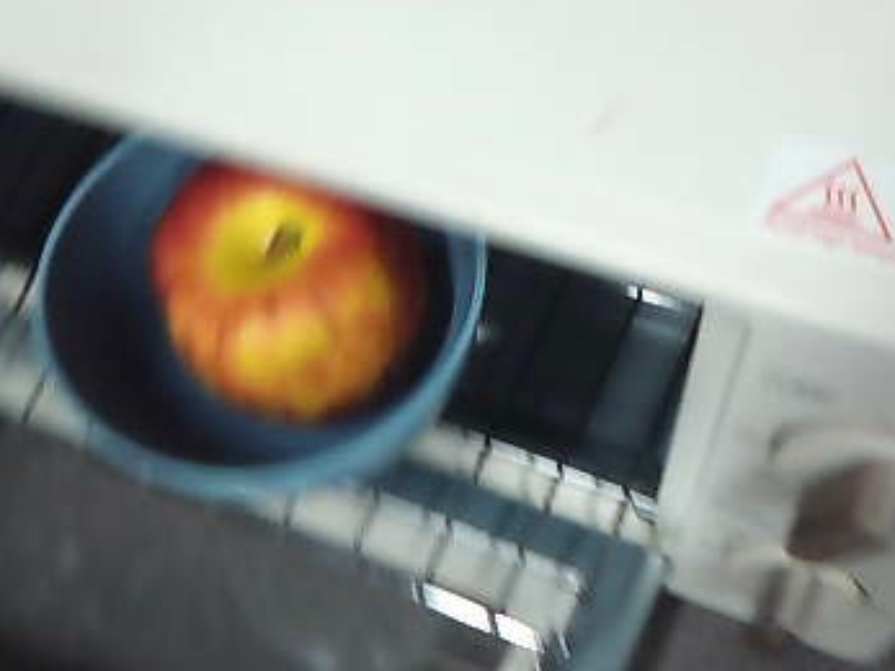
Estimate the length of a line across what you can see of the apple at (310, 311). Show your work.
Real span ≈ 6.9 cm
Edges: (153, 248), (405, 349)
Apparent span = sqrt((405 - 153)^2 + (349 - 248)^2) = 271 px
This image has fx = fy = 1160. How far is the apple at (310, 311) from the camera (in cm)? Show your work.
Distance from the camera = focal length * real span / apparent span = 1160 * 6.9 / 271 = 29.5 cm
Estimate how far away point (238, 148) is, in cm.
22.8
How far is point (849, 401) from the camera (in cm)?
21.3
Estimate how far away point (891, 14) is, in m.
0.215
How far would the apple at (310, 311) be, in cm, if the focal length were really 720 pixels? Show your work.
Distance from the camera = focal length * real span / apparent span = 720 * 6.9 / 271 = 18.3 cm
